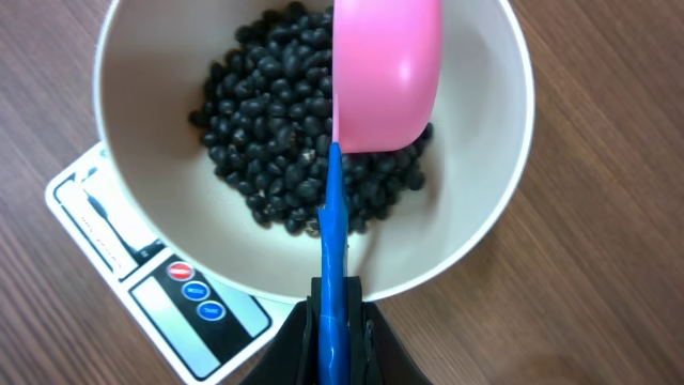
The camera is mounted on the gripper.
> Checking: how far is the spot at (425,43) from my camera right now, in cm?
11.2 centimetres.
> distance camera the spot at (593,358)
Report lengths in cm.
23.4 centimetres.
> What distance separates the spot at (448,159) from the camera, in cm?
18.1 centimetres.
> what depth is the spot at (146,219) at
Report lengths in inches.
4.7 inches.
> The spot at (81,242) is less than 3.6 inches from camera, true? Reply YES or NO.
NO.
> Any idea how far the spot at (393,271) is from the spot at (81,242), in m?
0.181 metres.
